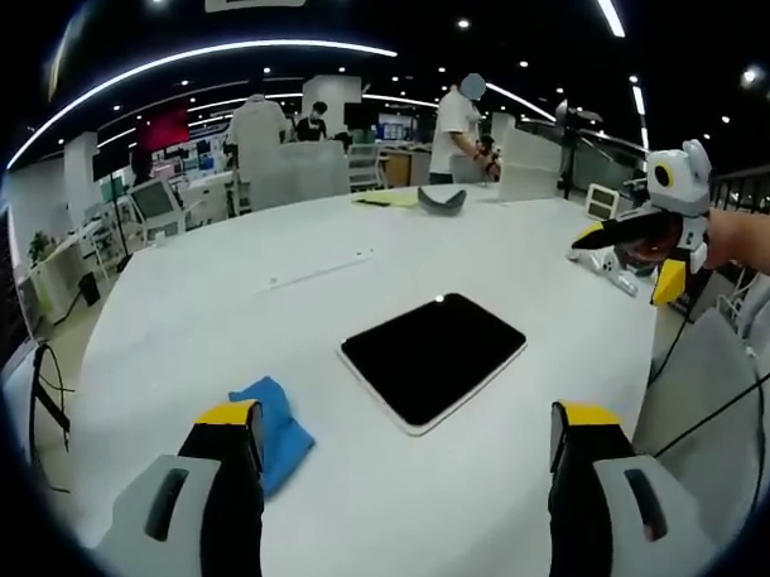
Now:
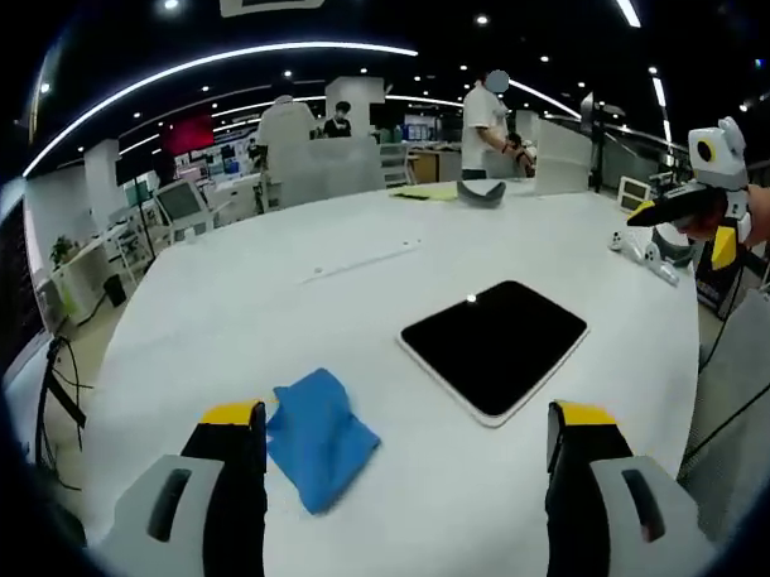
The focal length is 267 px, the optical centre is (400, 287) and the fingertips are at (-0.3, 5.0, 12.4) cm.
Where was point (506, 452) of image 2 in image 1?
[428, 458]
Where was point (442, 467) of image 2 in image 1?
[367, 468]
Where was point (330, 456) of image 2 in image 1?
[270, 455]
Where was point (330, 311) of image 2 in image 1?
[281, 321]
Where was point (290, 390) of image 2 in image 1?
[241, 395]
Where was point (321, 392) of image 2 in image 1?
[266, 397]
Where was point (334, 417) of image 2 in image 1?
[276, 420]
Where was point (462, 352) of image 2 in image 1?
[396, 364]
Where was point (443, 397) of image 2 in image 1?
[373, 406]
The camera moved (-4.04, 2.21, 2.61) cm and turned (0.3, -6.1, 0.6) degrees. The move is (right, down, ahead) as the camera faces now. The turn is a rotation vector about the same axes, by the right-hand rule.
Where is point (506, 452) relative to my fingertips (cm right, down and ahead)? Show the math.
Match in image 1: (428, 458)
Lens distortion: too large to triangulate
Estimated depth: about 18.5 cm
Right of the camera: about 9.2 cm
Down from the camera: about 14.2 cm
Offset = (right, down, depth) - fingertips = (9.2, 14.2, 18.5) - (-0.3, 5.0, 12.4) = (9.5, 9.2, 6.1) cm
Between the fingers? no
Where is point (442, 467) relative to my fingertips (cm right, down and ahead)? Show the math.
Match in image 1: (367, 468)
Lens distortion: too large to triangulate
Estimated depth: about 18.1 cm
Right of the camera: about 3.5 cm
Down from the camera: about 14.8 cm
Offset = (right, down, depth) - fingertips = (3.5, 14.8, 18.1) - (-0.3, 5.0, 12.4) = (3.8, 9.8, 5.7) cm
Between the fingers? no
